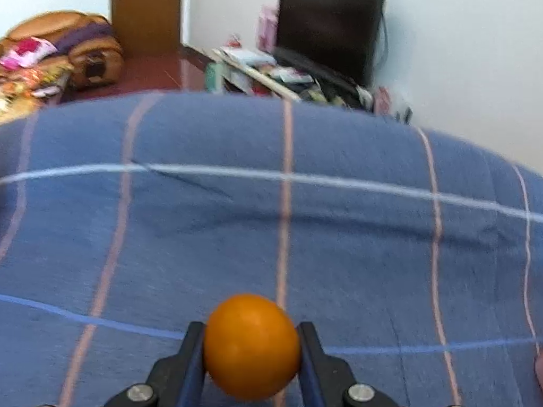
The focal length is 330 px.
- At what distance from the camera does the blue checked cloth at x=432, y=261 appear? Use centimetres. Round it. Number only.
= 17
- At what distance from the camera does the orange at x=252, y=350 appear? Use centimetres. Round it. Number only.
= 10
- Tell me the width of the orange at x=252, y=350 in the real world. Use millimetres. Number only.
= 32
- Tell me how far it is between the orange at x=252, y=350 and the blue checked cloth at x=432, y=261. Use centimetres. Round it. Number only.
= 13
